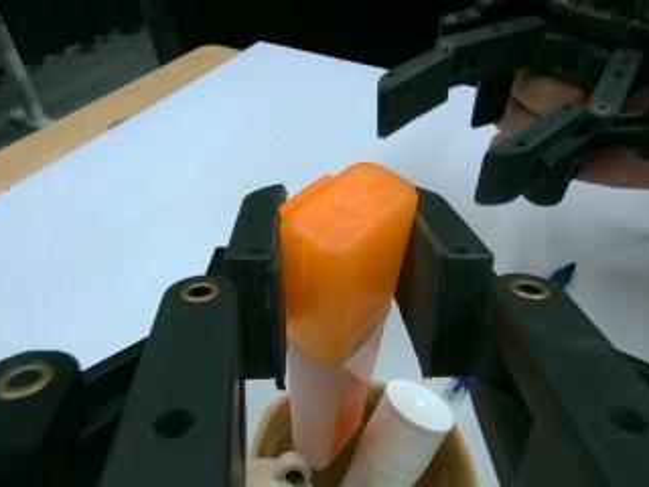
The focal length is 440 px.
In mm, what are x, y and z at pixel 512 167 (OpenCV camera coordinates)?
(61, -25, 144)

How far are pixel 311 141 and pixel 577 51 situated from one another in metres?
0.272

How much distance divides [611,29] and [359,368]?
0.570 feet

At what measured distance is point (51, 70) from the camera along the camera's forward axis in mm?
1985

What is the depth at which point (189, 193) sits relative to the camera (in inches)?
14.61

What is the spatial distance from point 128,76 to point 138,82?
1.630 meters

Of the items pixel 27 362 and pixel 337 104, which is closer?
pixel 27 362

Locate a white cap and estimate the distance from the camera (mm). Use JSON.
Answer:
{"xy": [402, 421], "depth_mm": 143}

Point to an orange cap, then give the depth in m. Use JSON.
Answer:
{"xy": [341, 252], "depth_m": 0.083}

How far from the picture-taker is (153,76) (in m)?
0.578

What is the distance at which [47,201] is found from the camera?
35.6 cm

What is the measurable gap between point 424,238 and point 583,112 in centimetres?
10.4

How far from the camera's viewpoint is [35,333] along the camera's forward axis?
0.874ft

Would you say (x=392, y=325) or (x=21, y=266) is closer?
(x=392, y=325)

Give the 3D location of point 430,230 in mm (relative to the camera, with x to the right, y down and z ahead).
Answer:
(21, -3, 89)

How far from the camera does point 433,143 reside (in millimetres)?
441

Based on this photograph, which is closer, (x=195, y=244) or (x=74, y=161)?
(x=195, y=244)

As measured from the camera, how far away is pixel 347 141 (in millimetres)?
439

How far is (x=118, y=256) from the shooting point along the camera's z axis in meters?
0.316
